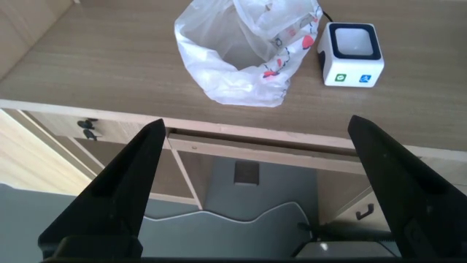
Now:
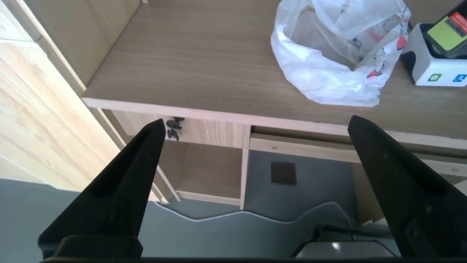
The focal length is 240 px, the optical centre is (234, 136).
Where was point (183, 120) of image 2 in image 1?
[96, 121]
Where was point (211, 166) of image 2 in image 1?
[171, 166]
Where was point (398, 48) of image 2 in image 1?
[304, 48]
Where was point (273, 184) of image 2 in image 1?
[236, 184]
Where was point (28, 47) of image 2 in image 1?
out of view
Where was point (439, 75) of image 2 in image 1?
[344, 75]
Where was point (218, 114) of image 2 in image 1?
[119, 114]
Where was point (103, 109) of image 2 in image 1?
[23, 111]
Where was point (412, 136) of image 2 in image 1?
[310, 137]
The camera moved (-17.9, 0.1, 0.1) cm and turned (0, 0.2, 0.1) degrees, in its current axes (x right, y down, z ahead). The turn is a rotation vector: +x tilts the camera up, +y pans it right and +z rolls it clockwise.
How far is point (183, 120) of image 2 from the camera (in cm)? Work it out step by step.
In image 1: (96, 121)
Lens distortion: small
Corrected for the turn = (96, 121) rotated by (0, -0.2, -0.1) degrees = (95, 121)
Parallax in x = 95 - 183 = -88 px
Pixels from centre = 95 - 234 = -139 px
Depth = (focal length · move right - pixels from centre · move ahead) / parallax = (240 · (-17.9) - (-139) · 0.1) / (-88) = (-4296 - (-13.9)) / (-88) = -4282.1 / (-88) = 48.7 cm
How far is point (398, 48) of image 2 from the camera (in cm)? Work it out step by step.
In image 1: (304, 48)
Lens distortion: small
Corrected for the turn = (304, 48) rotated by (0, -0.2, -0.1) degrees = (303, 48)
Parallax in x = 303 - 398 = -95 px
Pixels from centre = 303 - 234 = 69 px
Depth = (focal length · move right - pixels from centre · move ahead) / parallax = (240 · (-17.9) - 69 · 0.1) / (-95) = (-4296 - 6.9) / (-95) = -4302.9 / (-95) = 45.3 cm
